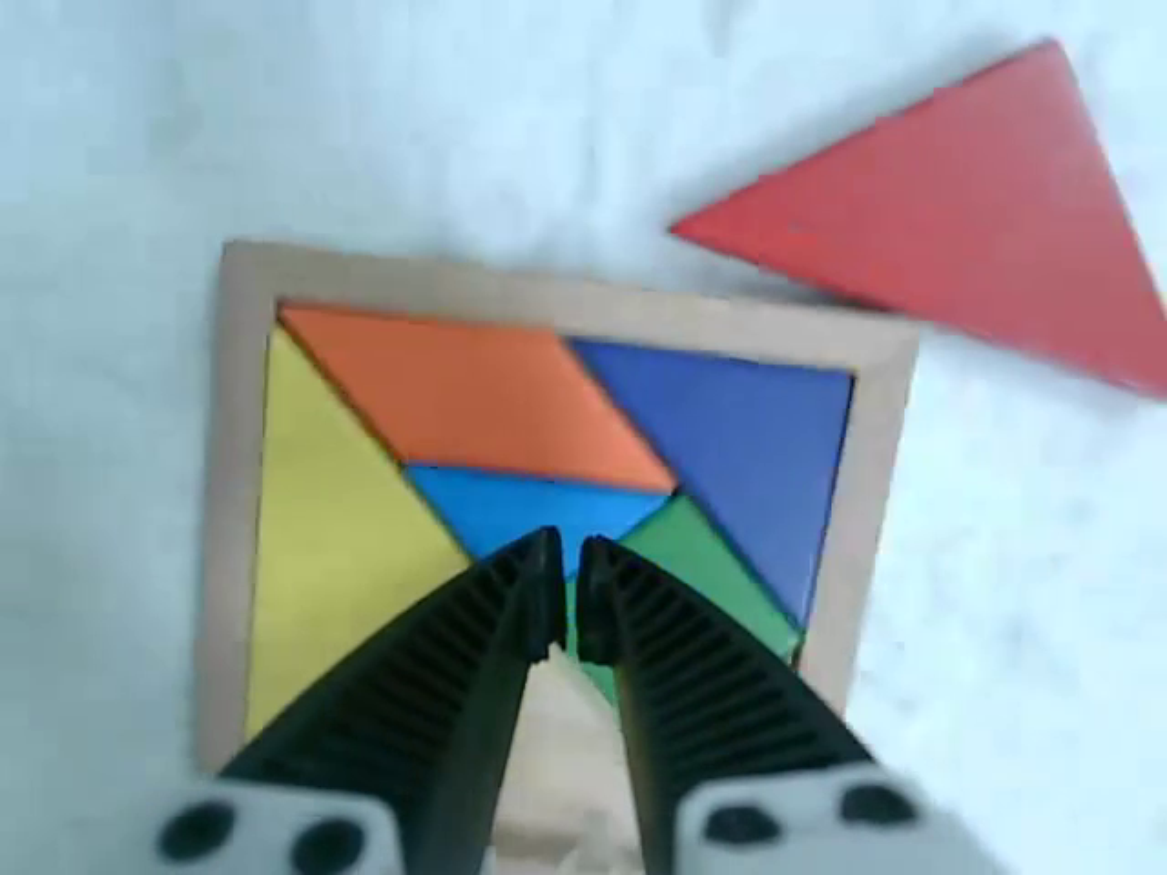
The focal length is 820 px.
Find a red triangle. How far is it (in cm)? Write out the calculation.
Position in the image: (949, 219)
Edges: (917, 315), (999, 62)
Span in the image = √((999 - 917)² + (315 - 62)²) = 266 px
Real span ≈ 4.5 cm
Depth = focal length × real span / span in the image = 820 × 4.5 / 266 = 13.9 cm
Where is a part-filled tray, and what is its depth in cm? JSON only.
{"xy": [234, 547], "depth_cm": 15.7}
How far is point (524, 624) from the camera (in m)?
0.117
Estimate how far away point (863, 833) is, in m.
0.073
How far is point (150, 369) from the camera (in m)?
0.155
